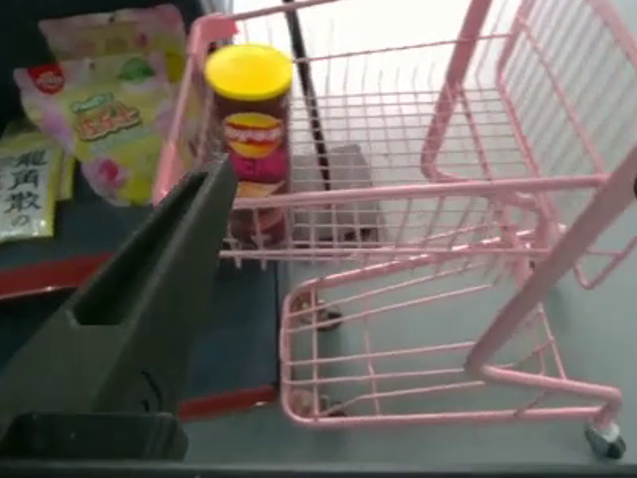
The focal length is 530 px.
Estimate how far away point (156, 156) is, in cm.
67.1
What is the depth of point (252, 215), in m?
0.50
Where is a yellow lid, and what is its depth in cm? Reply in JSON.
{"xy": [247, 70], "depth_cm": 41.1}
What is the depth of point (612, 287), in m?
1.22
